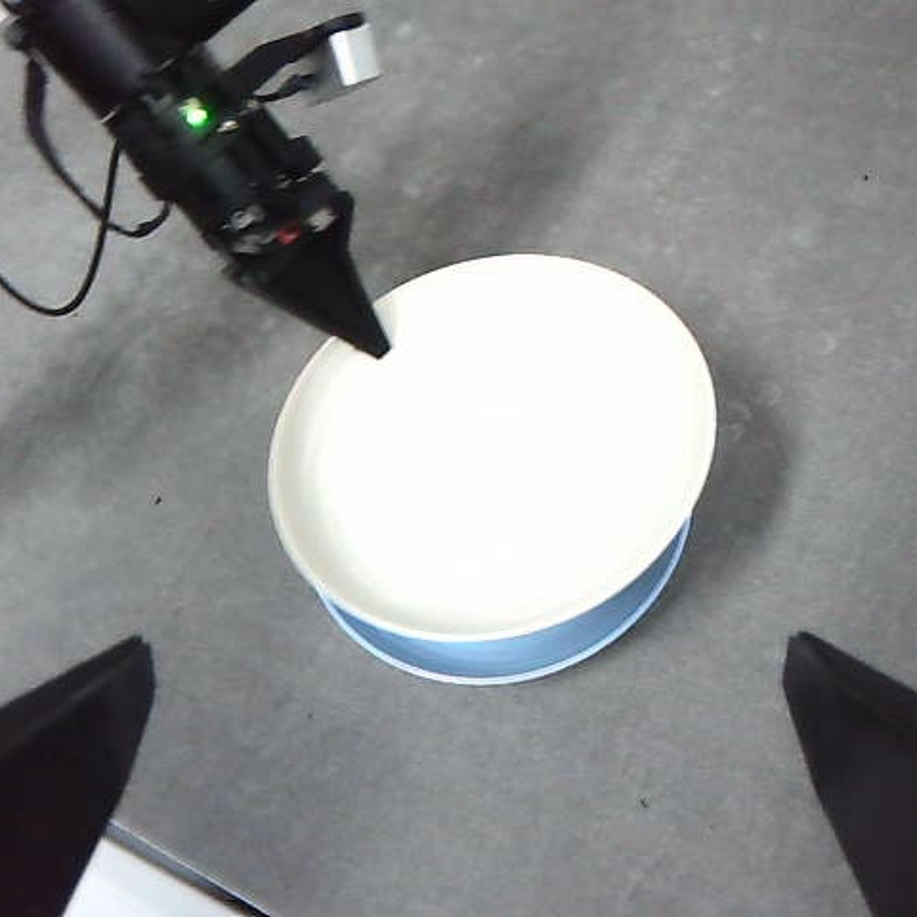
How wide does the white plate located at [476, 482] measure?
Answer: I'd put it at 198 millimeters.
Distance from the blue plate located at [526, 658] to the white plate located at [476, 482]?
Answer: My estimate is 83 millimeters.
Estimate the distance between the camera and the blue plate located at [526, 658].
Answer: The blue plate located at [526, 658] sits about 378 millimeters away.
